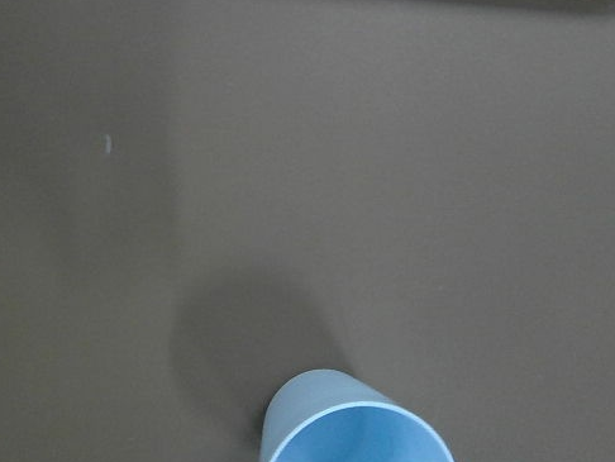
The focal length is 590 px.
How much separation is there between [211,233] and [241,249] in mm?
17

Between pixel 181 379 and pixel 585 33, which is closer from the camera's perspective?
pixel 181 379

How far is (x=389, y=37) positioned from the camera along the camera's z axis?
0.303m

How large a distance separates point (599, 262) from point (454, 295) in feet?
0.271

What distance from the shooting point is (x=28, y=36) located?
0.892ft

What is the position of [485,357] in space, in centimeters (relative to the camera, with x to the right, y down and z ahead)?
(9.3, 6.7, 31.8)

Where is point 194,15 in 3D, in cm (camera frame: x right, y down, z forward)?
(-5.6, -10.6, 28.5)

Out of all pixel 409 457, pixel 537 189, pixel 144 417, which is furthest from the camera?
pixel 537 189

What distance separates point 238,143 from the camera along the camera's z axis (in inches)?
11.47

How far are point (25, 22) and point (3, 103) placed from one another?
4.0 centimetres

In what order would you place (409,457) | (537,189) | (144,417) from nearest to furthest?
(409,457) < (144,417) < (537,189)

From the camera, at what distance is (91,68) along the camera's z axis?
0.278 meters

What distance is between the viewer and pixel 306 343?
0.301 m

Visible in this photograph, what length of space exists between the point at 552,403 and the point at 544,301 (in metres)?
0.055

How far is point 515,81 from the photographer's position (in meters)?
0.315

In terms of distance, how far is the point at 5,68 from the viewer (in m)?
0.271

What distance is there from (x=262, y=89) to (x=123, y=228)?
0.097m

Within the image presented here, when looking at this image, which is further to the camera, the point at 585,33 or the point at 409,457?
the point at 585,33

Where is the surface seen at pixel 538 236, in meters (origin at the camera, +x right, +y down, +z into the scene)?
(0.122, 0.003, 0.320)

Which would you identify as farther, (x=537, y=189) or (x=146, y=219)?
(x=537, y=189)

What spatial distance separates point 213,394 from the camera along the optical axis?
29.4 cm

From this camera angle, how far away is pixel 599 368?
32.9 centimetres

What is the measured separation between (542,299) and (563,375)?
43 millimetres
